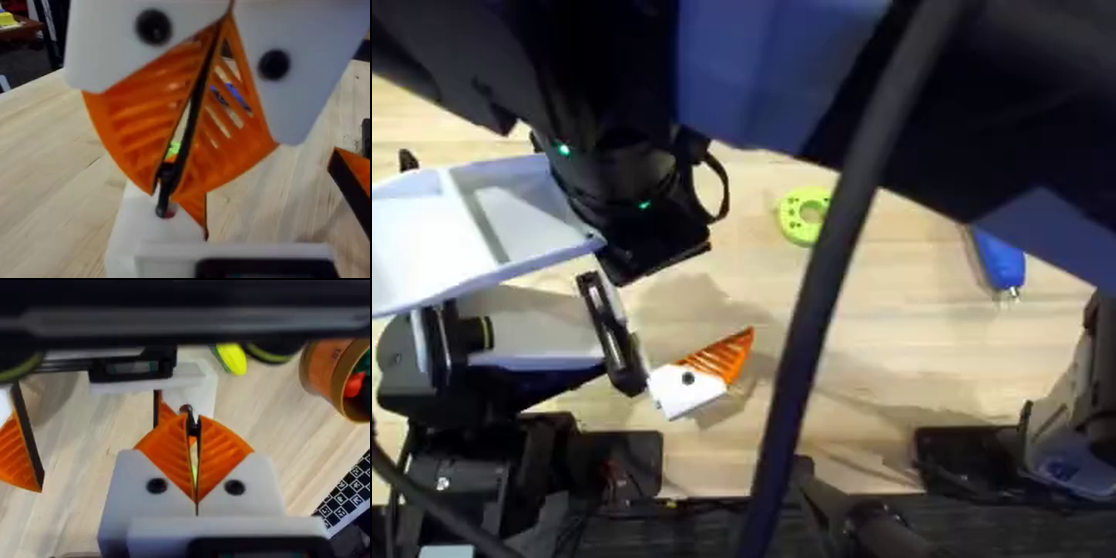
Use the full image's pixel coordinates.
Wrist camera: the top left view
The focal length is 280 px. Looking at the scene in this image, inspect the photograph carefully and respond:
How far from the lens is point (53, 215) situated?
353 millimetres

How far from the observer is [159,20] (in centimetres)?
8.0

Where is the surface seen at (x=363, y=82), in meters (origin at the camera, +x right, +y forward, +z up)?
(0.456, 0.690, 0.142)

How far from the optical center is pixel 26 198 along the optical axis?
0.376 m

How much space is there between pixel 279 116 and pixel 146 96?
56 mm

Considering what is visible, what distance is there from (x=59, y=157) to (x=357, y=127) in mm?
531

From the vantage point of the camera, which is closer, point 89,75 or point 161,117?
point 89,75

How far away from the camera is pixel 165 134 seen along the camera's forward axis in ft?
0.438

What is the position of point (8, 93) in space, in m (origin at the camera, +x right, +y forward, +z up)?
(-0.369, 0.610, 0.094)

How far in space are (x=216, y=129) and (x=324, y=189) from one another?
32.7 cm

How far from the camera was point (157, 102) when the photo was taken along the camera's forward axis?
101mm

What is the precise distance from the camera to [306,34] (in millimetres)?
99

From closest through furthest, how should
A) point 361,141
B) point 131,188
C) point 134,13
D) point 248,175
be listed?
point 134,13, point 131,188, point 248,175, point 361,141

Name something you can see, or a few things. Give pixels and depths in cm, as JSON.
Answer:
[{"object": "white holder", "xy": [150, 231], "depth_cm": 12.5}]

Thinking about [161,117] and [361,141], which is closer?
[161,117]

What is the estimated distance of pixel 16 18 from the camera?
1.546m

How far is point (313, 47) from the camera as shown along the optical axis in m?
0.101

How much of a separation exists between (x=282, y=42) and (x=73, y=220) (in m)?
0.328
